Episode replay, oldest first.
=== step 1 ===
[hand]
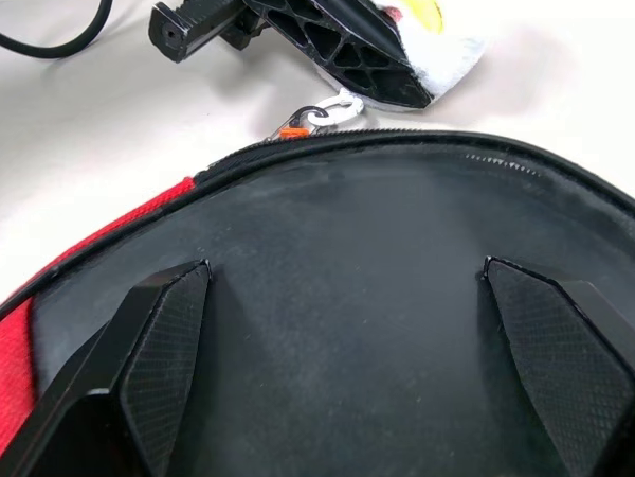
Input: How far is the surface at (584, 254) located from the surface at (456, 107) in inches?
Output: 2.7
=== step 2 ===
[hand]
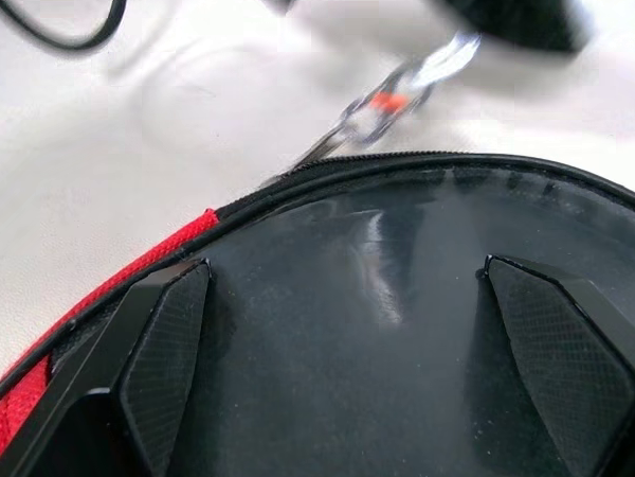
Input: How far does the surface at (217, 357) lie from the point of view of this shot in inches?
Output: 3.6
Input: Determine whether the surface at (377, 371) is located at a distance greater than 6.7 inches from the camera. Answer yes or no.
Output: No.
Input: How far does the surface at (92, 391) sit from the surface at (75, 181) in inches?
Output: 3.8
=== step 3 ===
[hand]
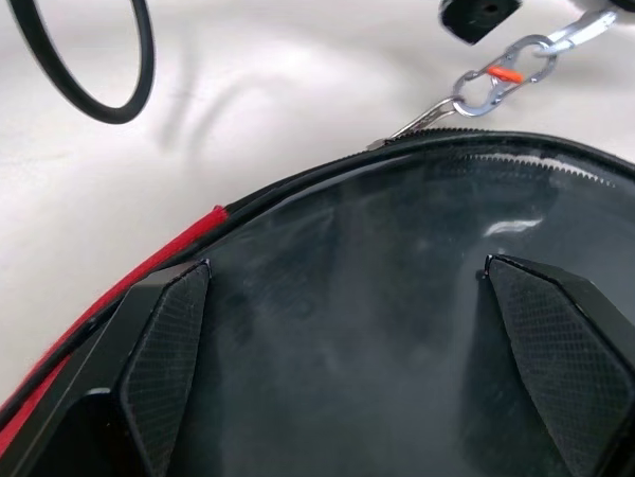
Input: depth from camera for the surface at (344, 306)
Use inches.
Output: 3.8
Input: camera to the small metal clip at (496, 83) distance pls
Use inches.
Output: 5.4
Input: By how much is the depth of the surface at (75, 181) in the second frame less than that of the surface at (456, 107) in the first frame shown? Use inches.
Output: 0.9
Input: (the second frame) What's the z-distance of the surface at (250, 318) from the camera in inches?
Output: 3.8
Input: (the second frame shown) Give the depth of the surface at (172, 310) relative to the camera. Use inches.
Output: 3.0
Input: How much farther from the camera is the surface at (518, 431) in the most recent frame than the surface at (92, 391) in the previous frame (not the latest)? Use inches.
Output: 1.2
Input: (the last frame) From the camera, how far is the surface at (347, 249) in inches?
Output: 4.2
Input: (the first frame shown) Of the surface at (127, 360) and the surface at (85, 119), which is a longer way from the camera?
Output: surface at (85, 119)
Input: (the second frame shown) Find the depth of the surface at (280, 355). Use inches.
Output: 3.6
